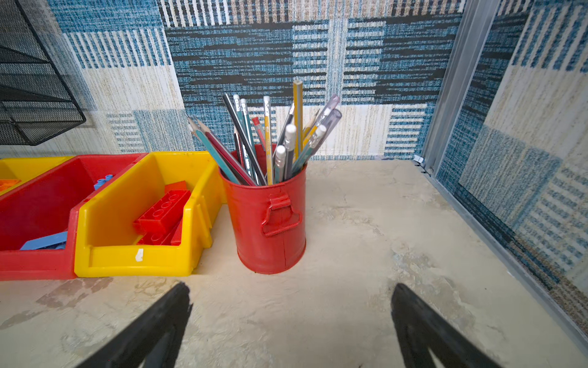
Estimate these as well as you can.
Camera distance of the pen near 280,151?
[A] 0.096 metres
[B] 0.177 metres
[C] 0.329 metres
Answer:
B
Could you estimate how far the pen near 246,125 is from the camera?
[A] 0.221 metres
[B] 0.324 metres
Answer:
A
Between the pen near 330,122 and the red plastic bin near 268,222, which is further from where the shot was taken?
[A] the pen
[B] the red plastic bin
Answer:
B
